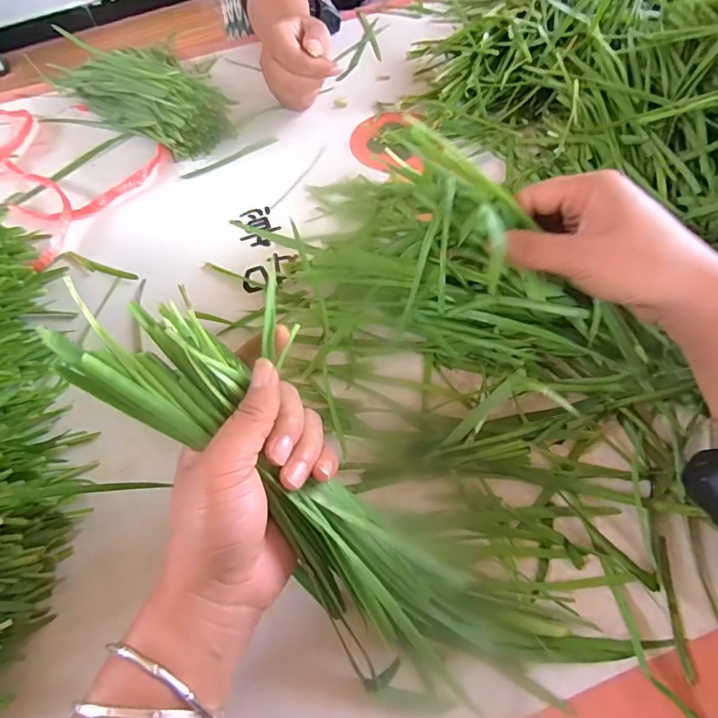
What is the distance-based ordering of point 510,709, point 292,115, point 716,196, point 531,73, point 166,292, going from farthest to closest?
1. point 292,115
2. point 531,73
3. point 166,292
4. point 716,196
5. point 510,709

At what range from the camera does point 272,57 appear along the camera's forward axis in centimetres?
46.2

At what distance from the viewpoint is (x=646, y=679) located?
234mm

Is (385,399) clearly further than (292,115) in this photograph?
No

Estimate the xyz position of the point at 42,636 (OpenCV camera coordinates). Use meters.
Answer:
(-0.177, 0.155, 0.260)

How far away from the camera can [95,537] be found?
11.32 inches

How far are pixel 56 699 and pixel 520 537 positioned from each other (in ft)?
0.88

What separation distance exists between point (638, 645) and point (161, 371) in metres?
0.28

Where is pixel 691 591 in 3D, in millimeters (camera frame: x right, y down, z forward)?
(183, 128, 255)

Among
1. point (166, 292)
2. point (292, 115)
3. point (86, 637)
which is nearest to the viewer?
point (86, 637)

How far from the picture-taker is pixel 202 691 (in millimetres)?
197

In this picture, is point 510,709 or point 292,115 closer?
point 510,709

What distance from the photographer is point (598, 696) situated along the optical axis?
0.23m

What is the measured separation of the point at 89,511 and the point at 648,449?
35.4 cm

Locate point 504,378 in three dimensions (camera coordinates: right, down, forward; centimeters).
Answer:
(9.6, 1.3, 30.7)

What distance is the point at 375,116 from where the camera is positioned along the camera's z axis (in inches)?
19.40

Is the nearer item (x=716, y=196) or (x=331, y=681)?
(x=331, y=681)

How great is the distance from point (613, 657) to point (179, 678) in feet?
0.70

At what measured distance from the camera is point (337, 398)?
322 millimetres

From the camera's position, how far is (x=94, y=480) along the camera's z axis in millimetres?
307

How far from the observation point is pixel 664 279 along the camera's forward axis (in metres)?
0.24

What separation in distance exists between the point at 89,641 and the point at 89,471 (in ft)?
0.33

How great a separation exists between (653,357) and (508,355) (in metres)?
0.09
